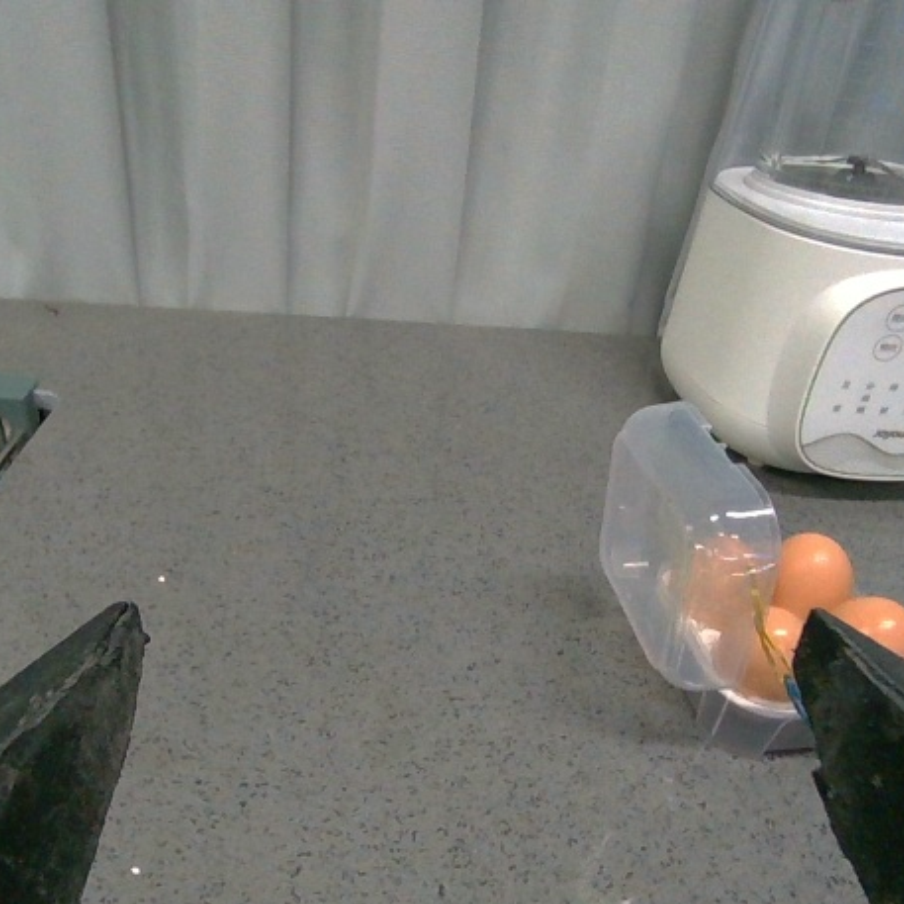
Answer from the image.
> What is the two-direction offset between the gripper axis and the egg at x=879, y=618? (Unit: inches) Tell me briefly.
Move the gripper 7.9 in right and 5.9 in down.
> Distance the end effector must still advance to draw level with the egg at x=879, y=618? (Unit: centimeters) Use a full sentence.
The egg at x=879, y=618 lies ahead of the gripper tips, along the gripper axis, by 18.3 cm.
